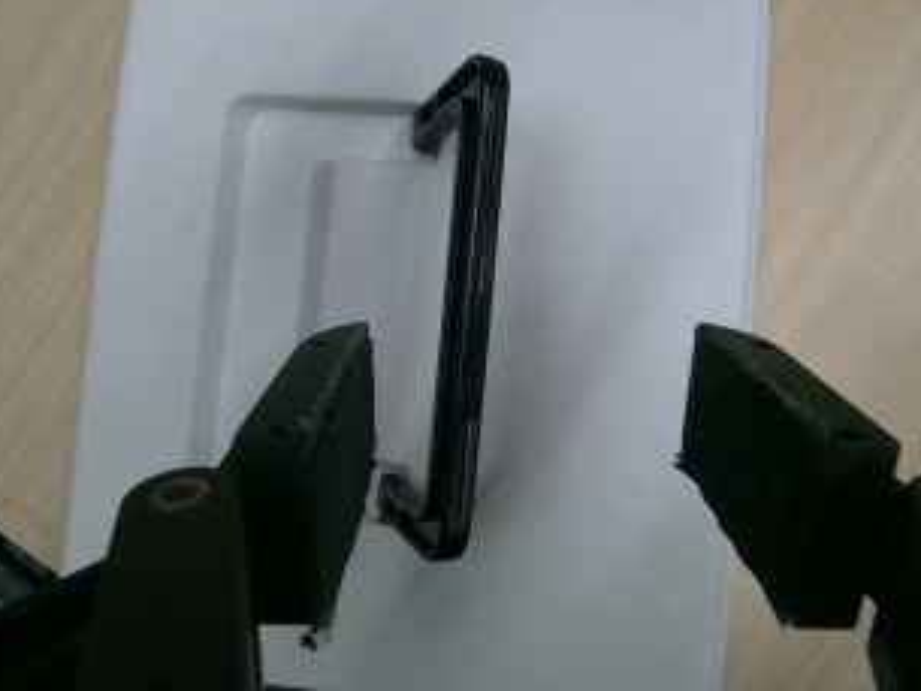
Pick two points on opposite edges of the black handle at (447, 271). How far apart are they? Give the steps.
Physical size ≈ 10.5 cm
Endpoints: (421, 553), (468, 57)
Size in the image = √((468 - 421)² + (553 - 57)²) = 498 px
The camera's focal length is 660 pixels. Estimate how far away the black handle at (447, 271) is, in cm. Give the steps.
Depth = focal length · physical size / size in the image = 660 · 10.5 / 498 = 13.9 cm
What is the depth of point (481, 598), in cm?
17.0
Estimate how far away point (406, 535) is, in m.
0.145
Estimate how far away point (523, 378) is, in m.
0.172
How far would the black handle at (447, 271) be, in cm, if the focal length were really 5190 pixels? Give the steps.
Depth = focal length · physical size / size in the image = 5190 · 10.5 / 498 = 109.4 cm
